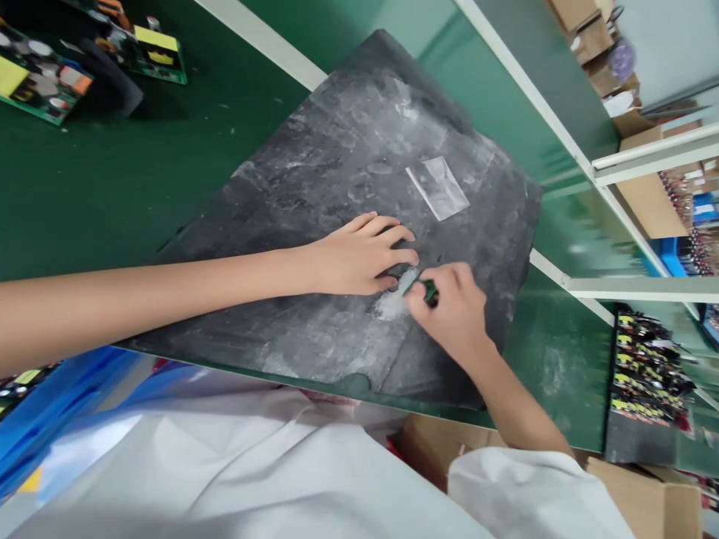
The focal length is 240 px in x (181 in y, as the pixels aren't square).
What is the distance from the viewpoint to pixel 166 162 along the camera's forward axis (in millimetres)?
199

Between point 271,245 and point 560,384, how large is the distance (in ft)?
1.97

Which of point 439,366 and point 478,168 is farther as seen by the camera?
point 478,168

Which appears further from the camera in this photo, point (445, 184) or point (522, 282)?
point (522, 282)

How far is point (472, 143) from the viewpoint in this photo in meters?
0.38

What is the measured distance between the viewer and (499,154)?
0.41 meters

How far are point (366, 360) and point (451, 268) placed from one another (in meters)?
0.15

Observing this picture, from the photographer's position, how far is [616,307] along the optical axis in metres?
0.61

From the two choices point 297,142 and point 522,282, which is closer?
point 297,142

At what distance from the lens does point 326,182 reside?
255 millimetres

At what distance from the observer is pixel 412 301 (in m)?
0.24

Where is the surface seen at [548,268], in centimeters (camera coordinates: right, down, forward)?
(37.2, -0.4, 45.9)

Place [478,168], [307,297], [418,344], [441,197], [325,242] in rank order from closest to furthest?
1. [325,242]
2. [307,297]
3. [418,344]
4. [441,197]
5. [478,168]

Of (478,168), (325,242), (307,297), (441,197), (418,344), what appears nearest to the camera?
(325,242)

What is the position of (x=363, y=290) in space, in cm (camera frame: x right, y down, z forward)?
(0.4, 2.4, 21.5)

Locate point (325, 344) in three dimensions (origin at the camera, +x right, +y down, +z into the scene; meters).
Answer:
(-0.033, 0.097, 0.239)

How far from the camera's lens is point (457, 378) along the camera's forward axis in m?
0.31

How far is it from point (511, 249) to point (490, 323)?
6.51 inches

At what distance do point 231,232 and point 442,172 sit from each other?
0.28m

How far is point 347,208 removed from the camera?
26.3cm

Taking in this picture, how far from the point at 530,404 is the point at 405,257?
0.26 m

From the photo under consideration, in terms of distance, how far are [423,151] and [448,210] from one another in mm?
110

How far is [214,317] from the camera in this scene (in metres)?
0.20
